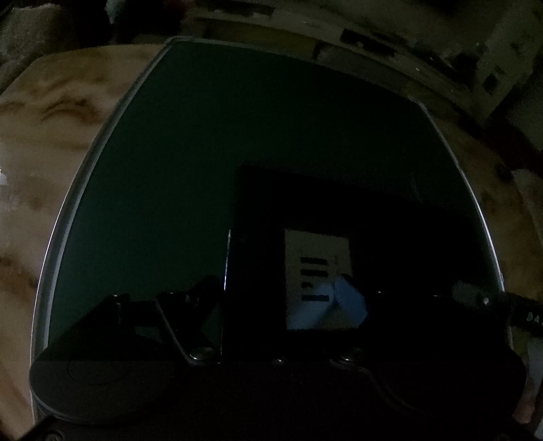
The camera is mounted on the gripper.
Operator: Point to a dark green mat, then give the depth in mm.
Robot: (176, 169), 215 millimeters
